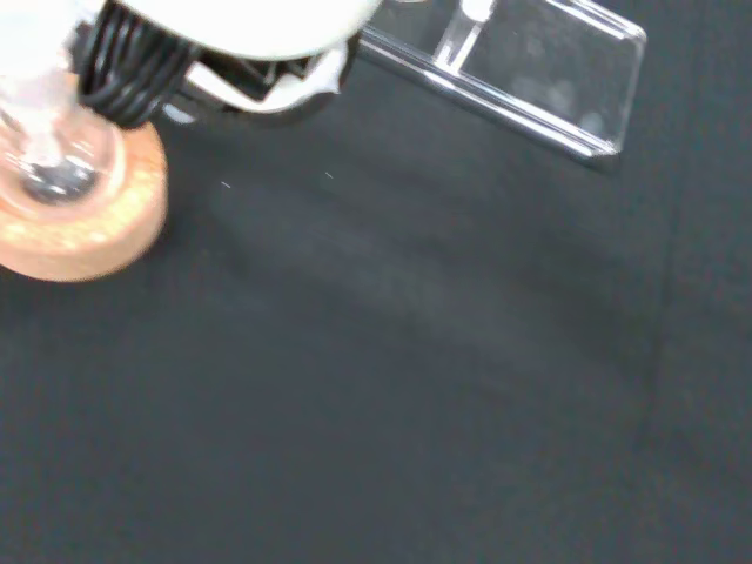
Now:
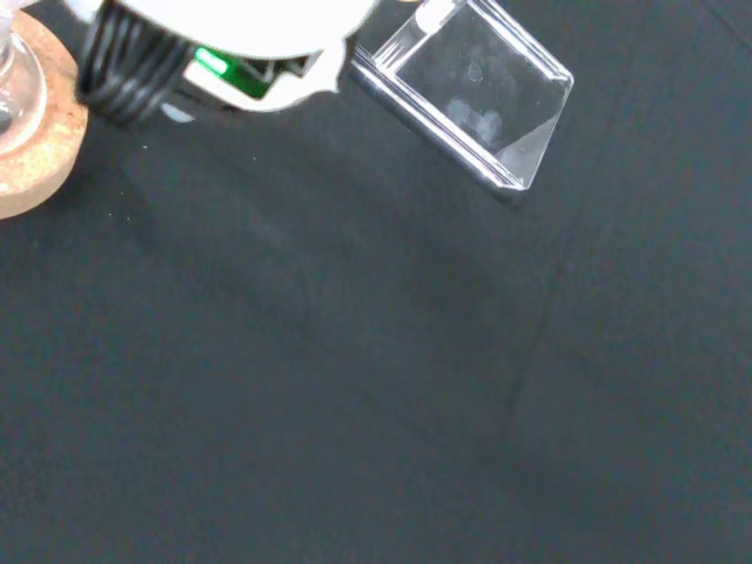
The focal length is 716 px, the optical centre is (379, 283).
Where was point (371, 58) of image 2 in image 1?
[431, 58]
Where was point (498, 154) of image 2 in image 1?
[579, 122]
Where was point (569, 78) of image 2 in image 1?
[640, 32]
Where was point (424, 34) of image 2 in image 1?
[475, 22]
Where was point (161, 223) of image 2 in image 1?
[251, 252]
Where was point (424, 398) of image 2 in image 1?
[551, 384]
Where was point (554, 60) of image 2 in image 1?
[619, 18]
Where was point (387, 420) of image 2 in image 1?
[514, 412]
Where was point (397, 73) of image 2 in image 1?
[458, 66]
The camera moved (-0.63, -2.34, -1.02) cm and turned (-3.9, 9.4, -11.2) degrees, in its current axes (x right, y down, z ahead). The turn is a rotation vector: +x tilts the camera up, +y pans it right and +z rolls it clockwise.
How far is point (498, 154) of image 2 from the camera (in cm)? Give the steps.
Same point in image 1: (579, 122)
Lens distortion: small
With the camera's turn undone = (579, 122) rotated by (3.9, -9.4, 11.2) degrees = (491, 107)
Shift in y = 107 - 154 = -47 px
Pixels from centre = 107 - 283 = -176 px
Depth = (focal length · move down - pixels from centre · move ahead) / shift = (716 · (-2.34) - (-176) · (-1.02)) / (-47) = (-1675.44 - 179.52) / (-47) = -1854.96 / (-47) = 39.5 cm
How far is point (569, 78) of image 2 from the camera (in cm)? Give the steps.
Same point in image 1: (640, 32)
Lens distortion: small
With the camera's turn undone = (640, 32) rotated by (3.9, -9.4, 11.2) degrees = (565, 34)
Shift in y = 34 - 78 = -44 px
Pixels from centre = 34 - 283 = -249 px
Depth = (focal length · move down - pixels from centre · move ahead) / shift = (716 · (-2.34) - (-249) · (-1.02)) / (-44) = (-1675.44 - 253.98) / (-44) = -1929.42 / (-44) = 43.9 cm
